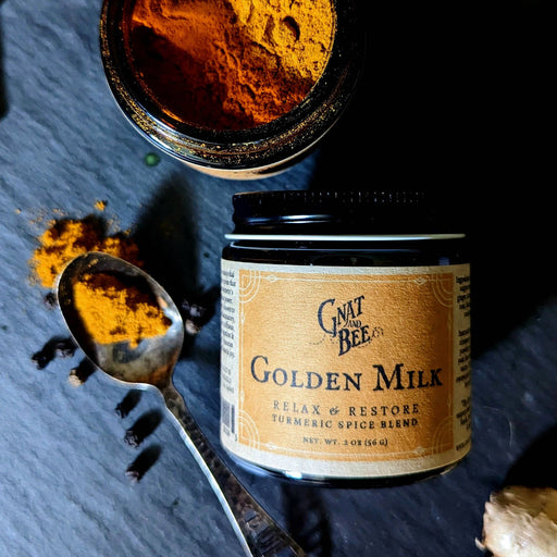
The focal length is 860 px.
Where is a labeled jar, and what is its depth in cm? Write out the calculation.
Pixel: (345, 336)
Endpoints: (325, 190), (362, 484)
Size in pixels = sqrt((362 - 325)^2 + (484 - 190)^2) = 296 px
Real size ≈ 7.0 cm
Depth = focal length * real size / size in pixels = 860 * 7.0 / 296 = 20.3 cm
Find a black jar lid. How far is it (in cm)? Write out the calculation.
Pixel: (343, 212)
Endpoints: (234, 210), (456, 219)
Size in pixels = sqrt((456 - 234)^2 + (219 - 210)^2) = 222 px
Real size ≈ 5.2 cm
Depth = focal length * real size / size in pixels = 860 * 5.2 / 222 = 20.1 cm
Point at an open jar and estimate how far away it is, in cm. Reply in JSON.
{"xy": [231, 38], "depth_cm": 21.7}
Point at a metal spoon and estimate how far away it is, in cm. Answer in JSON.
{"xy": [224, 483], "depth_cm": 24.9}
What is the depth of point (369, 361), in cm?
20.2
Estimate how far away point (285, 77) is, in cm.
21.6
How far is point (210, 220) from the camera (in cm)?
25.6
